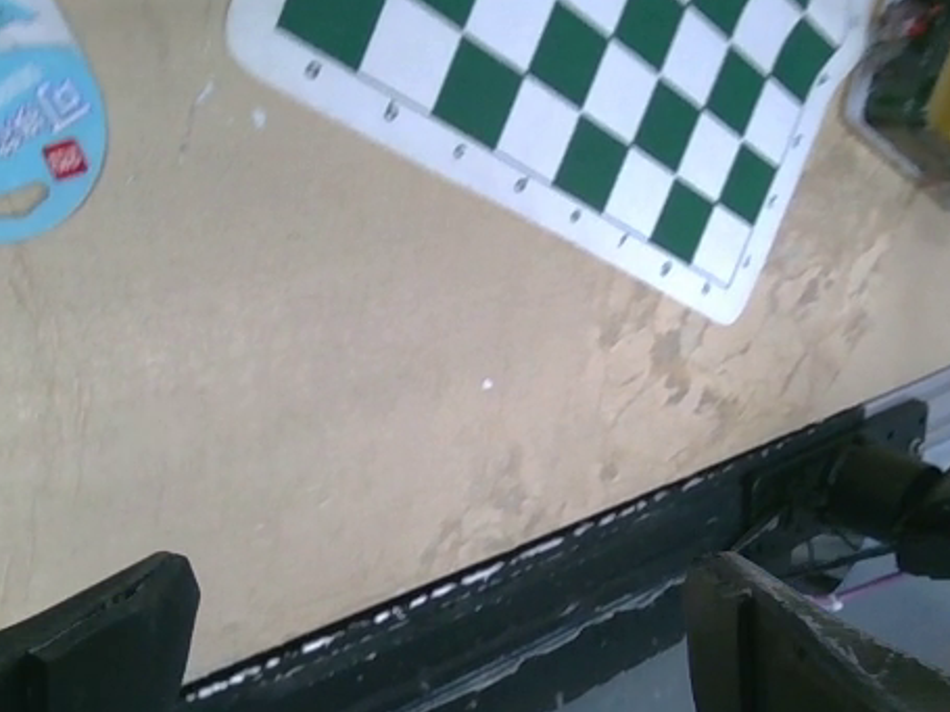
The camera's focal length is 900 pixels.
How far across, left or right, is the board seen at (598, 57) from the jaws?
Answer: Right: 5.5 cm
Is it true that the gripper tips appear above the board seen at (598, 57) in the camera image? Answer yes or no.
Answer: No
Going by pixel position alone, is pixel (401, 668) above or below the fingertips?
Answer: Below
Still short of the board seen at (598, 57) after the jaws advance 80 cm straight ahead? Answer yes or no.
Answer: No
